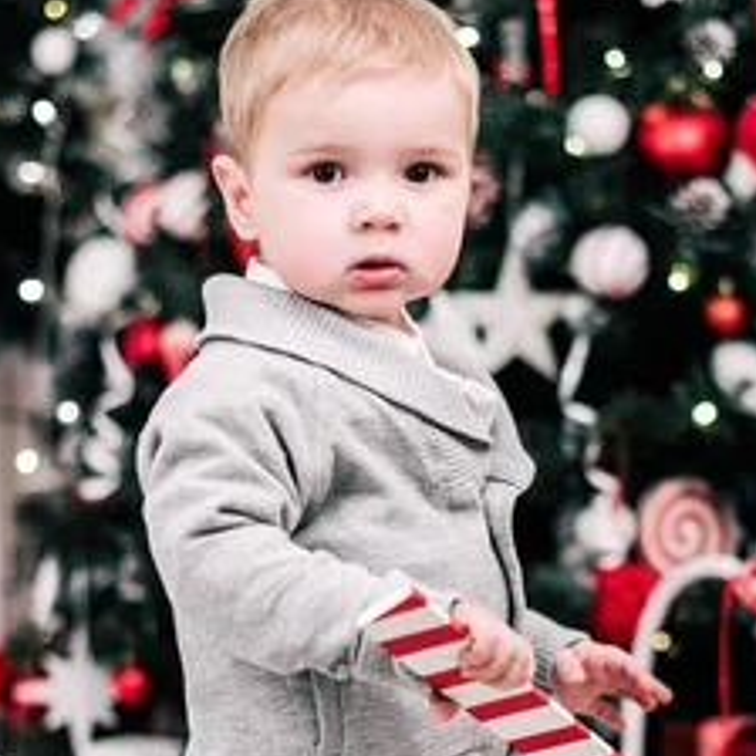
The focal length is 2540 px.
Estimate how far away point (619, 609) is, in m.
2.889
